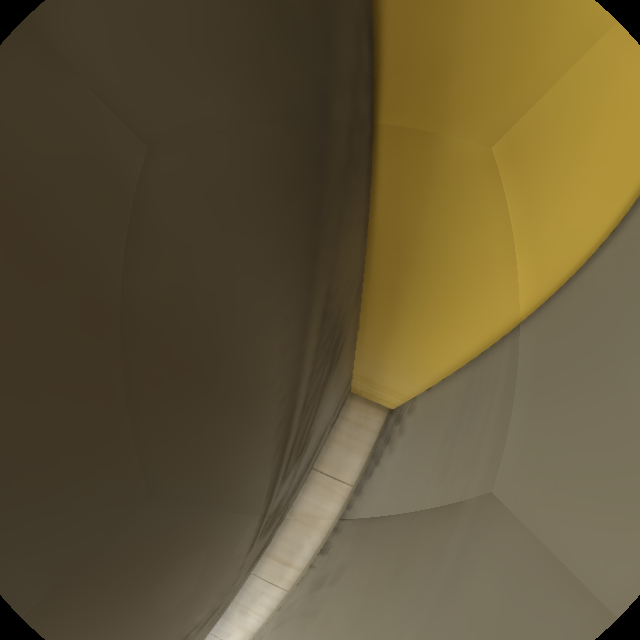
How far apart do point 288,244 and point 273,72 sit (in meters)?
0.057

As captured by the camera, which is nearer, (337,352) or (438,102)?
(438,102)

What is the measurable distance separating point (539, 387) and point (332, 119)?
194 millimetres

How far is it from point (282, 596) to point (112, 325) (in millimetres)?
1096

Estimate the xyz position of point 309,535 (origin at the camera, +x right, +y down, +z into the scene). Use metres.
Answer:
(-0.035, 0.714, 0.631)

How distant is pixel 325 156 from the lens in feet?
0.272

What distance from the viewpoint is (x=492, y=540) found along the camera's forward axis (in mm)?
85

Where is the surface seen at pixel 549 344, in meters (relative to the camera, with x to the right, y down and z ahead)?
(0.161, 0.017, 0.127)

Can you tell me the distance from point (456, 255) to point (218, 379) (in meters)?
0.176

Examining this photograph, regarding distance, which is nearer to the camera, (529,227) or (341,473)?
(529,227)

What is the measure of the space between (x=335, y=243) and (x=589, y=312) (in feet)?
0.528

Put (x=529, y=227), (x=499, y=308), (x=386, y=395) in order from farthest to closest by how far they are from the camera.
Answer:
(x=386, y=395) → (x=499, y=308) → (x=529, y=227)

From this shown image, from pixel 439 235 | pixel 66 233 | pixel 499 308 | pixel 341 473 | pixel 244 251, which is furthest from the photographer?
pixel 341 473

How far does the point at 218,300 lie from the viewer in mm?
63

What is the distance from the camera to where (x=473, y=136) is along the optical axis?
89 millimetres

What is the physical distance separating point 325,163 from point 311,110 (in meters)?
0.025

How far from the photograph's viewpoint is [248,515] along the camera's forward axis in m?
0.183

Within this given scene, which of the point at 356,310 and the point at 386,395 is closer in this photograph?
the point at 356,310

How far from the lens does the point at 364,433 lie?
2.548 feet

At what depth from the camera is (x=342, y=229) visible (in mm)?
134

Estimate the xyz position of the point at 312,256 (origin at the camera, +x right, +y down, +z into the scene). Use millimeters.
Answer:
(-3, -28, 111)

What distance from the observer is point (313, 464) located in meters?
0.702

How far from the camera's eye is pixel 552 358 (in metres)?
0.118
